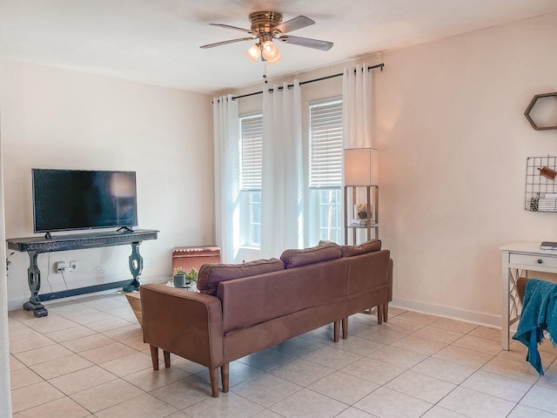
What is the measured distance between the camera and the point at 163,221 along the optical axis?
6.29 metres

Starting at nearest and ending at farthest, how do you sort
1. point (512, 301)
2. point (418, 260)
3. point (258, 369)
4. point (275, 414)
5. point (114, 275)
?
point (275, 414) → point (258, 369) → point (512, 301) → point (418, 260) → point (114, 275)

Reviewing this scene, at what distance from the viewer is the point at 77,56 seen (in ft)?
15.4

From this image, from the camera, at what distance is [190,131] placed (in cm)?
657

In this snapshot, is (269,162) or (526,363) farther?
(269,162)

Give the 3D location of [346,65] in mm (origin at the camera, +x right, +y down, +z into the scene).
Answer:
(807, -1691, 5105)

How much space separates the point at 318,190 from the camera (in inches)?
215

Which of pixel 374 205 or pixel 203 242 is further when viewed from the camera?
pixel 203 242

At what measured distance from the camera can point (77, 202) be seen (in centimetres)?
507

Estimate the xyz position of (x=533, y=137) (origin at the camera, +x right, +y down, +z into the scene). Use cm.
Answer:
(223, -63, 379)

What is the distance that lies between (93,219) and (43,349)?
6.31ft

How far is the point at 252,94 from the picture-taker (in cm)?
615

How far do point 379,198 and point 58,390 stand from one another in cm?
352

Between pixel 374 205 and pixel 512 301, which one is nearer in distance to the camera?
pixel 512 301

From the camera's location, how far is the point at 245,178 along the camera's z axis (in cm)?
641

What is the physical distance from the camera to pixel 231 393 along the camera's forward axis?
2.82m

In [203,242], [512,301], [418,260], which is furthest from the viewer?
[203,242]

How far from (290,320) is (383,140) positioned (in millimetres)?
2490

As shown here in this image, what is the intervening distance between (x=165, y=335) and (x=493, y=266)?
3016 mm

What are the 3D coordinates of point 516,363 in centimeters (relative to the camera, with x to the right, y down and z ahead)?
(178, 115, 323)

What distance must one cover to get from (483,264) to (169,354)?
2.96m

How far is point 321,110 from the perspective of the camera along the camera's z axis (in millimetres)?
5371

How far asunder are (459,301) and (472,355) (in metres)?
0.97
